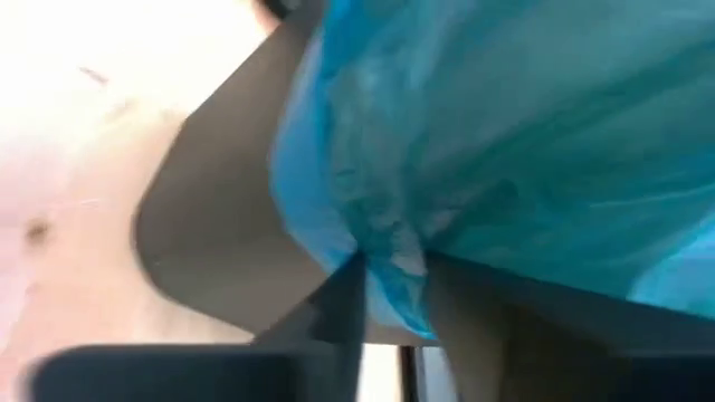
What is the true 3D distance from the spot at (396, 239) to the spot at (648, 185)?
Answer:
Around 0.05 m, point to point.
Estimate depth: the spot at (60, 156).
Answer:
It's 0.18 m away.
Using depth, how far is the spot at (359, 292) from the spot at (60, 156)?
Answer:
It's about 0.18 m.
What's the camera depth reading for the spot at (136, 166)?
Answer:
The depth is 0.21 m.
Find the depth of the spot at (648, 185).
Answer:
About 0.07 m.
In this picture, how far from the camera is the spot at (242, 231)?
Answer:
Depth: 0.15 m.
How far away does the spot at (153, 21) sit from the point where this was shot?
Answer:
I'd estimate 0.24 m.
